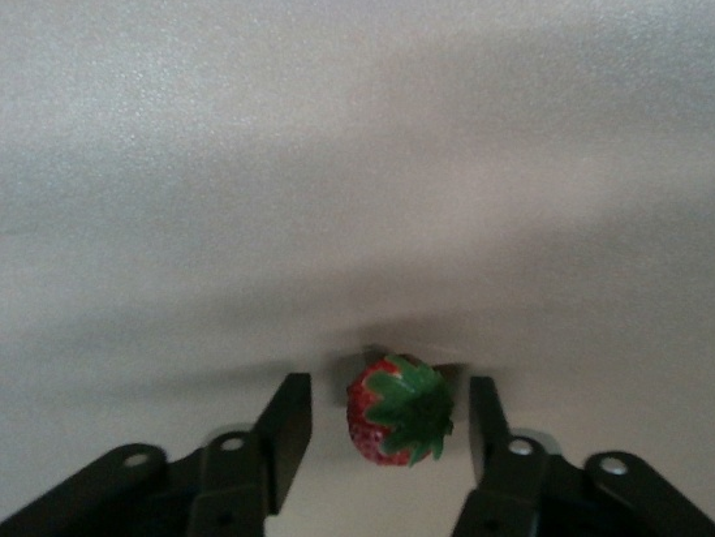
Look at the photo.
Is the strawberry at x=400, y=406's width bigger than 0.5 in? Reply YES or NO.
YES
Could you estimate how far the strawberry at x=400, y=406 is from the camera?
5.6 in
